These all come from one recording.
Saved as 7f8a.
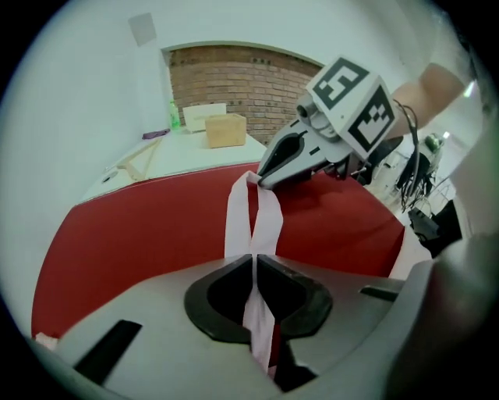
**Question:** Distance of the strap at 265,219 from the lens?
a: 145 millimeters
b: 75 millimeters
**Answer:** a

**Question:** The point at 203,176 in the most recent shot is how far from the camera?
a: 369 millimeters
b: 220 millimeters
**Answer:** b

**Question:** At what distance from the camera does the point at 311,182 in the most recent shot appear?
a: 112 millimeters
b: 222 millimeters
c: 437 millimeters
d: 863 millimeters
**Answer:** b

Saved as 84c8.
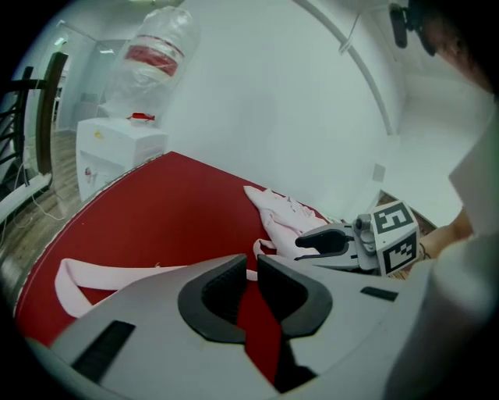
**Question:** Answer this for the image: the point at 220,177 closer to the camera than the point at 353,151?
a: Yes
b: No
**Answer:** a

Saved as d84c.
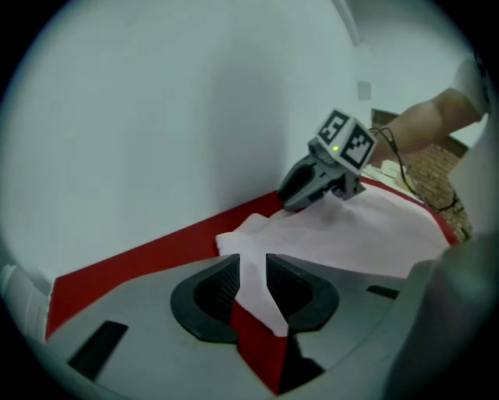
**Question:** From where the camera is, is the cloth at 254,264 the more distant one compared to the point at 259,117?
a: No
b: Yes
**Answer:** a

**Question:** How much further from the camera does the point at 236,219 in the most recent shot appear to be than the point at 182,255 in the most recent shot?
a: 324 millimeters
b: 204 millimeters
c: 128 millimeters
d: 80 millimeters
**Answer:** d

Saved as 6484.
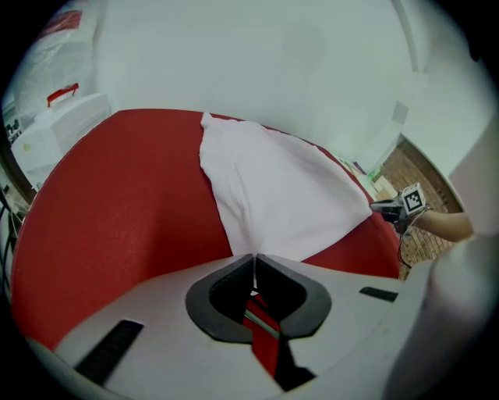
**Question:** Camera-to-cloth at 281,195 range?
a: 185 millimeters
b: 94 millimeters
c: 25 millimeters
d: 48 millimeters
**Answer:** a

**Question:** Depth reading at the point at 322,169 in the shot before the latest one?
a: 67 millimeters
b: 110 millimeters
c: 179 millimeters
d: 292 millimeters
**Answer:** c

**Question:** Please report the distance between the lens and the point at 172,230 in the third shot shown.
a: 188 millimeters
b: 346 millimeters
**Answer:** a

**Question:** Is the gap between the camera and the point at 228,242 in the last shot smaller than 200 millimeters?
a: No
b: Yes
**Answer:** b

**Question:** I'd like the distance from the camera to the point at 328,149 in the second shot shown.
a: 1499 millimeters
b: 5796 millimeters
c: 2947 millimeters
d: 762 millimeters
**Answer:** d

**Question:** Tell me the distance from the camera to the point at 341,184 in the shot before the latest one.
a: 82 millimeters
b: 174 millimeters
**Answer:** b

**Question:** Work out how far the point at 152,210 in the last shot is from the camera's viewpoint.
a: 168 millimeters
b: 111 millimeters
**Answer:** b

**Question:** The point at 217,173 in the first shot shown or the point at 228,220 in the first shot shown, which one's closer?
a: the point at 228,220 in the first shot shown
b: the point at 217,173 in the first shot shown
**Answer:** a

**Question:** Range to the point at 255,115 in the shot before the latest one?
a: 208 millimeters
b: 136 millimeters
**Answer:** a

